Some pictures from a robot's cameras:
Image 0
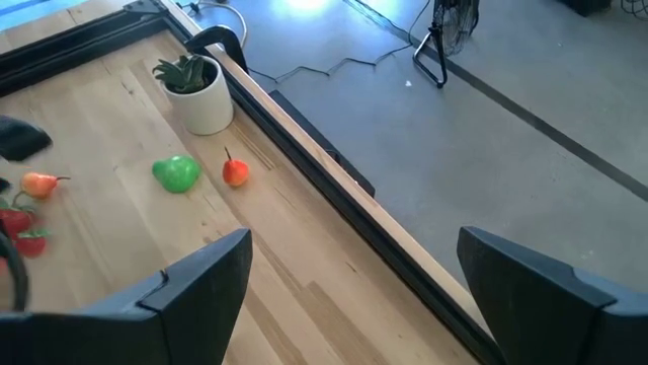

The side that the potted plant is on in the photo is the left.
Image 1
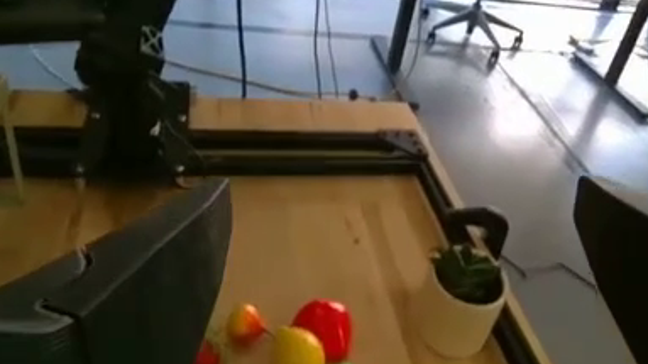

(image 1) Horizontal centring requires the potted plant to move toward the left.
